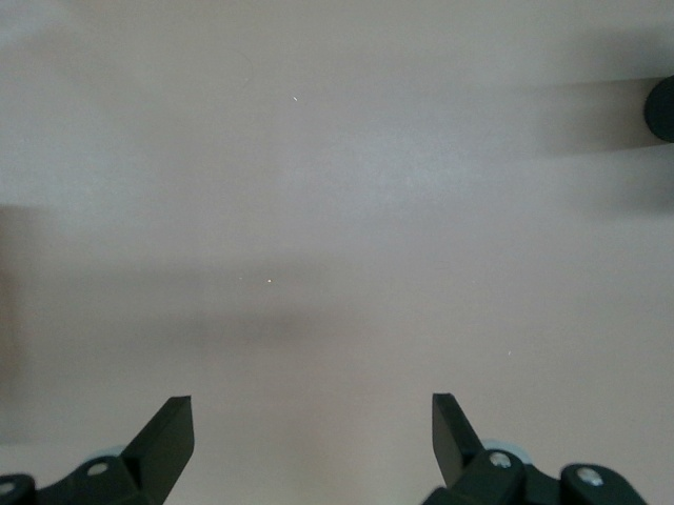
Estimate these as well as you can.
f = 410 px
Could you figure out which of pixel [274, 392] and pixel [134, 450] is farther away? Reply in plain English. Of pixel [274, 392] and pixel [134, 450], the more remote from the camera is pixel [274, 392].
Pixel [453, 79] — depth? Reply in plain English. From the lens, pixel [453, 79] is about 59.0 cm away.
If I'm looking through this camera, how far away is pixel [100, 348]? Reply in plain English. Pixel [100, 348] lies at roughly 64.9 cm from the camera.
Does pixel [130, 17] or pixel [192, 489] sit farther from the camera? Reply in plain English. Of pixel [130, 17] and pixel [192, 489], the one sitting further away is pixel [192, 489].
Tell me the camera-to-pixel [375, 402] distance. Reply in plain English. From the lens, pixel [375, 402] is about 65.1 cm away.
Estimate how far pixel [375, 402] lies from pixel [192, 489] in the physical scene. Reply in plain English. The actual distance between pixel [192, 489] and pixel [375, 402] is close to 34.3 cm.
